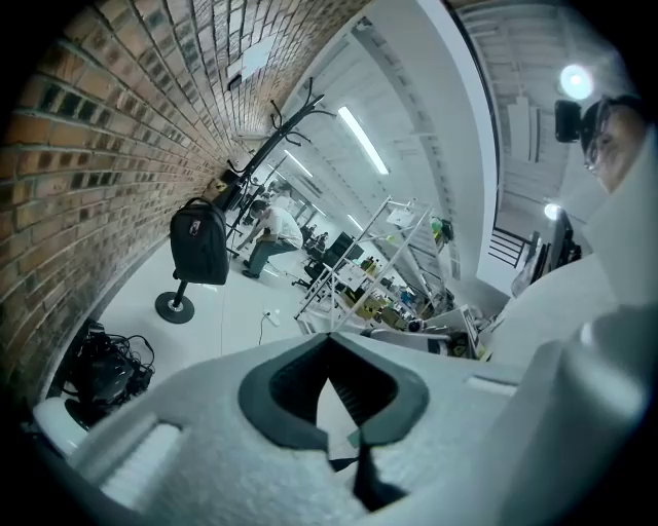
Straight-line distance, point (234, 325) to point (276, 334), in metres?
0.43 m

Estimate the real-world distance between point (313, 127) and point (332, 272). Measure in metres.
3.27 m

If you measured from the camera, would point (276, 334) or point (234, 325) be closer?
Point (234, 325)

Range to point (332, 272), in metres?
1.84 m

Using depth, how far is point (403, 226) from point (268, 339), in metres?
1.75 m

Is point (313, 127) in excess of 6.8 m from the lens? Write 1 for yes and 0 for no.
0

